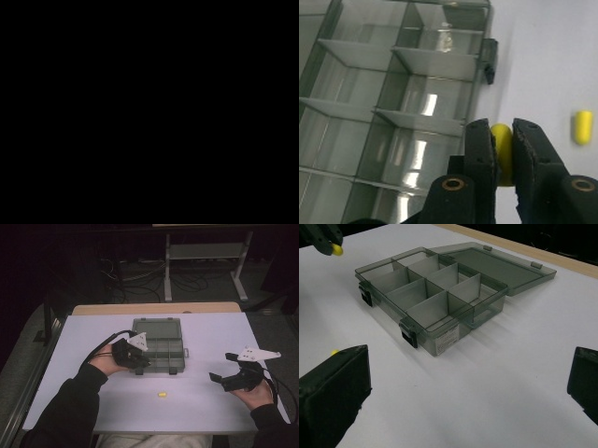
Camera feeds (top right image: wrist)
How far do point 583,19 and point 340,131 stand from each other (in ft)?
0.759

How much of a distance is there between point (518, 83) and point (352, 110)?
131 millimetres

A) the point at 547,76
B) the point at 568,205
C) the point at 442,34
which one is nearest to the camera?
the point at 568,205

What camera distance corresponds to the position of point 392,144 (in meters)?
0.223

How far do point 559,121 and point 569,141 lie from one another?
0.057ft

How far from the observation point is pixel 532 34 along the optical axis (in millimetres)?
235

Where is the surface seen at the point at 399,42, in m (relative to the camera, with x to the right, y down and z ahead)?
(-0.037, -0.052, 0.213)

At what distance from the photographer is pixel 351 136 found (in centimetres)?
23.5

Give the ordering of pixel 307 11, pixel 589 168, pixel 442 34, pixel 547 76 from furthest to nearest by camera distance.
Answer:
pixel 307 11
pixel 442 34
pixel 547 76
pixel 589 168

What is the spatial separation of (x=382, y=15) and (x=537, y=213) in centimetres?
22.6

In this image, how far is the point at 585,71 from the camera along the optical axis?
215 mm

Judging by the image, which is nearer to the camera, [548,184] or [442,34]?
[548,184]

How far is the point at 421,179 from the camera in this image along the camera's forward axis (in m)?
0.211

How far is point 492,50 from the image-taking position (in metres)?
0.200

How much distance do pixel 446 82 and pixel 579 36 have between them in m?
0.122

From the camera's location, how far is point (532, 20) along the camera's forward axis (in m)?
0.240

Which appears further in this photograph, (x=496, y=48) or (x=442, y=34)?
(x=442, y=34)

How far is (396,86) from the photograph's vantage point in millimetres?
219

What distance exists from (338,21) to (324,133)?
95mm

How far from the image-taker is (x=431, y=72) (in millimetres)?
231

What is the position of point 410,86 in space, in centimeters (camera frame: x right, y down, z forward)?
(-3.2, -2.2, 23.9)

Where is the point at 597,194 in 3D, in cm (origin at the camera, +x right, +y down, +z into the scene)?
(3.6, 2.0, 6.2)
